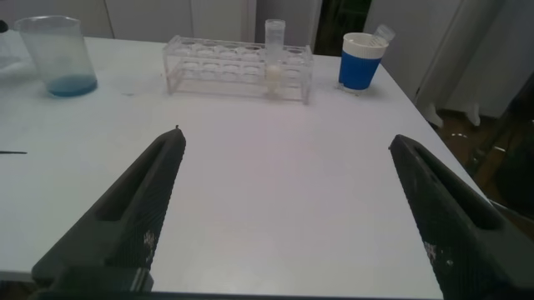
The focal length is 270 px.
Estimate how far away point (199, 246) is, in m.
0.245
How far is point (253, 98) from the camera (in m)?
0.460
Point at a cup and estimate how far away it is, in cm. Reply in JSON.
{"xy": [362, 55], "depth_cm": 45.4}
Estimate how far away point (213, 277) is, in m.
0.224
